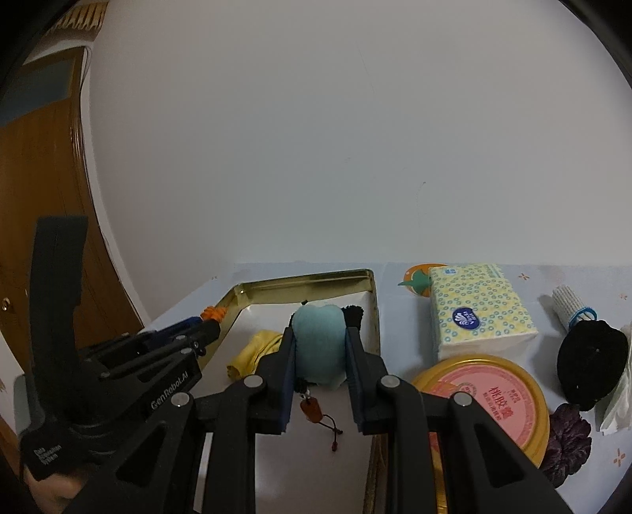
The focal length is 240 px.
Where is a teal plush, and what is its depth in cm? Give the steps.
Position in the image: (318, 340)
Edge pixels: (318, 305), (318, 385)
Size in pixels = 385 − 305 = 80 px
Real size ≈ 4.1 cm
Distance = focal length × real size / size in pixels = 240 × 4.1 / 80 = 12.3 cm
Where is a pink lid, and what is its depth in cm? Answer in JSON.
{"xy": [486, 399], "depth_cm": 9.9}
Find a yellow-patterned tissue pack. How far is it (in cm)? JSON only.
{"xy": [478, 316], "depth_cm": 16.2}
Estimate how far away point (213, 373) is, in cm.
23.3
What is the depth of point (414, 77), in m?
0.234
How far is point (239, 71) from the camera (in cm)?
31.4
